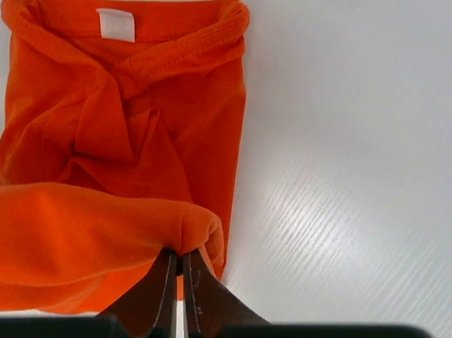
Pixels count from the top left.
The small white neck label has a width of 1 inch.
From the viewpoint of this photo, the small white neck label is 12 inches away.
